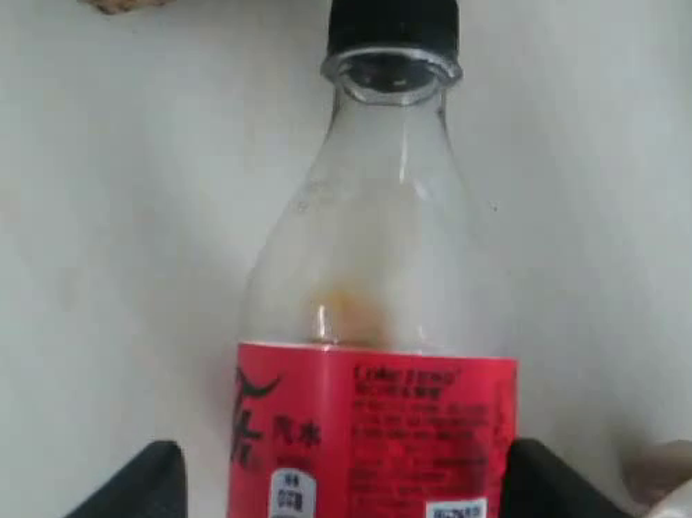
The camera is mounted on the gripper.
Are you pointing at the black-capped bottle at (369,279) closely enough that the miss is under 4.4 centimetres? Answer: Yes
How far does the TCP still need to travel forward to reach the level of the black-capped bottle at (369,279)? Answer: 2.9 centimetres
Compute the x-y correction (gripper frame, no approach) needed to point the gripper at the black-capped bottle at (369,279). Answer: 0.4 centimetres right, then 2.9 centimetres up
